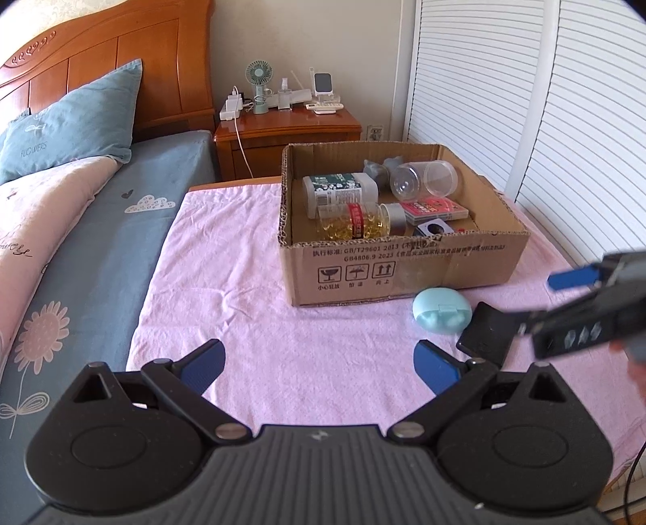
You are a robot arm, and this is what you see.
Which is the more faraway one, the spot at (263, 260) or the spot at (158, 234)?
I think the spot at (158, 234).
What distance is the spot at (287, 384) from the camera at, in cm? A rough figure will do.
Maybe 23 cm.
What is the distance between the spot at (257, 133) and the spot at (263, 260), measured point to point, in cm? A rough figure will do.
I get 67 cm.
